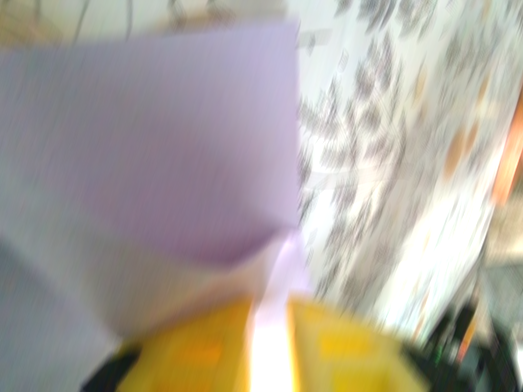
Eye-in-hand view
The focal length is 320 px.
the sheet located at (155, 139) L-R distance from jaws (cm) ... left: 2.3
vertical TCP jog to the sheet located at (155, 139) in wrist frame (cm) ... up: 5.5
